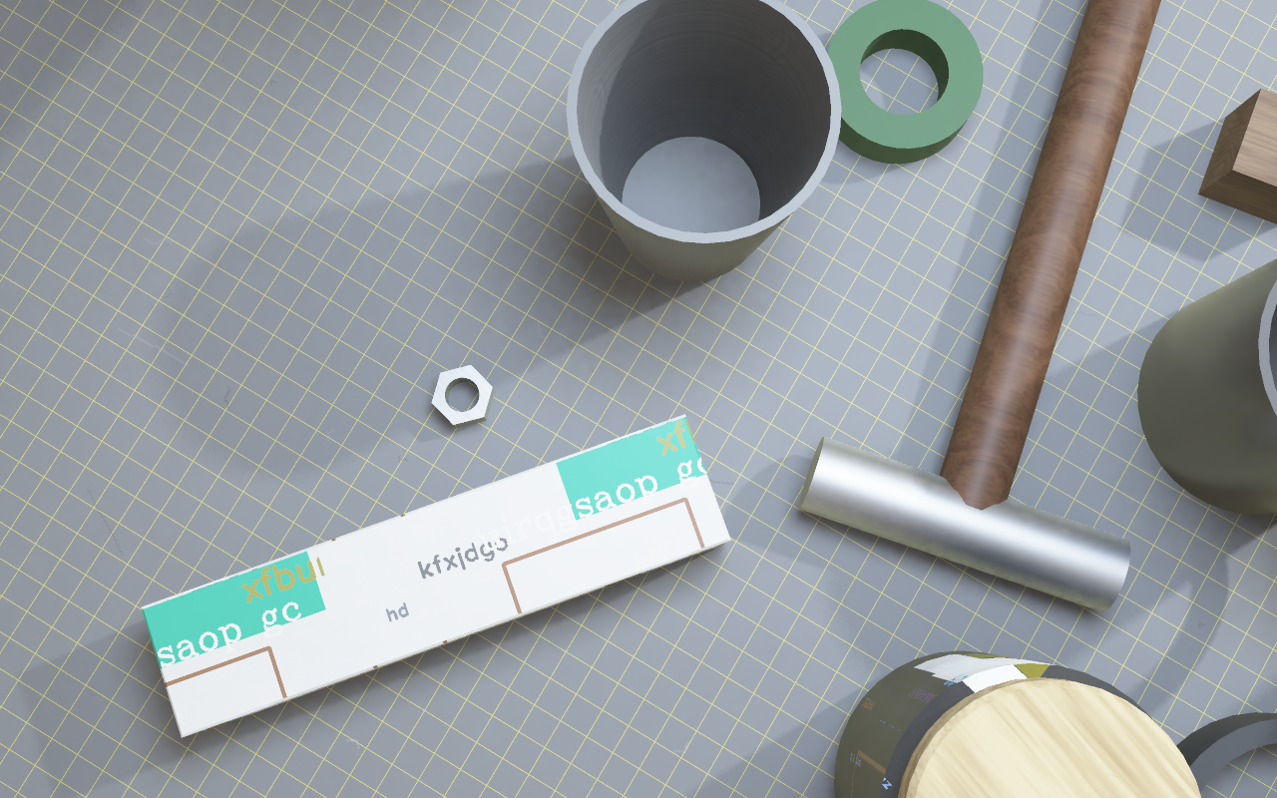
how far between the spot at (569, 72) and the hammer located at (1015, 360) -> 193 mm
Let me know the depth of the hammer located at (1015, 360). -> 507 mm
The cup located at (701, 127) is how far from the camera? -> 530 mm
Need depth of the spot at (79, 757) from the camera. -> 514 mm
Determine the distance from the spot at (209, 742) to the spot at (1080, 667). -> 307 mm
